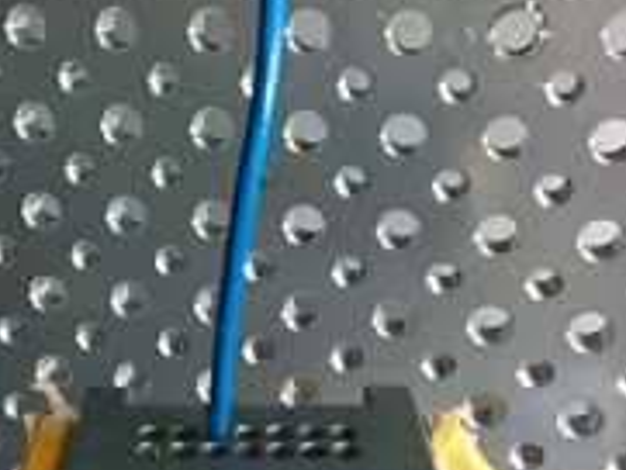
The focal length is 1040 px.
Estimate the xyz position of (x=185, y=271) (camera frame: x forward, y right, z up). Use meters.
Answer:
(0.231, -0.029, -0.008)

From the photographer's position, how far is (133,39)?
8.56 inches

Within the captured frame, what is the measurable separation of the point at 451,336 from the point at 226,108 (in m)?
0.069

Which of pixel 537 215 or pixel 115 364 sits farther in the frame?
pixel 115 364

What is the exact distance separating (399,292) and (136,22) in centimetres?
7.9

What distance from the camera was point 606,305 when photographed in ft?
0.720

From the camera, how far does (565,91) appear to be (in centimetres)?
21.2

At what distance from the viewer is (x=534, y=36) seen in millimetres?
207

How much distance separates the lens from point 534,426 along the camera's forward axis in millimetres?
230

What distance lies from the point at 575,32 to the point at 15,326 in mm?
140

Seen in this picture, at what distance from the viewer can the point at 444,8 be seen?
20.7cm

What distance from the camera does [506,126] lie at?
0.699 ft

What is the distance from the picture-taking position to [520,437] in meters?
0.231

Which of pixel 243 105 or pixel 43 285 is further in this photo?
pixel 43 285

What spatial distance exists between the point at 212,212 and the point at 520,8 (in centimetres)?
7.5

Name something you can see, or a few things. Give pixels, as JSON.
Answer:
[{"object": "blue cable", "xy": [240, 209]}]

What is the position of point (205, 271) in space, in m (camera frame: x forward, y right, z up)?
(0.231, -0.024, -0.008)
